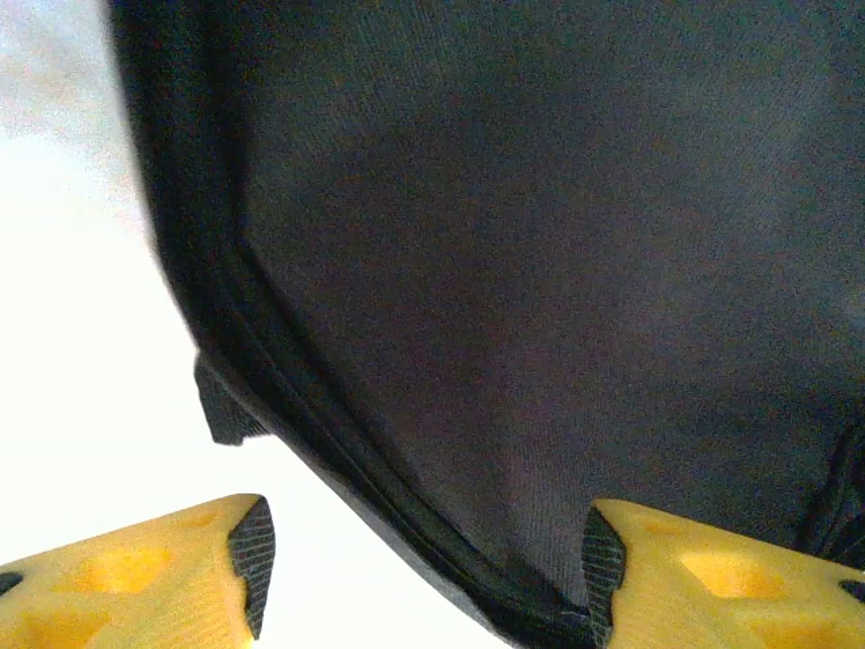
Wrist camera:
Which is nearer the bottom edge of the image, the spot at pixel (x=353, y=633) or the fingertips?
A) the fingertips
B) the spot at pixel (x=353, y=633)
B)
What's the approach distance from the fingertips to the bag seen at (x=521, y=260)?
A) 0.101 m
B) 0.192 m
A)
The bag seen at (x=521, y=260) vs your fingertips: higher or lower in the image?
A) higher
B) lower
A)
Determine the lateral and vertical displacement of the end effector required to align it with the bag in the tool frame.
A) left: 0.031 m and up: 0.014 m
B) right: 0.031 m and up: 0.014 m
B)
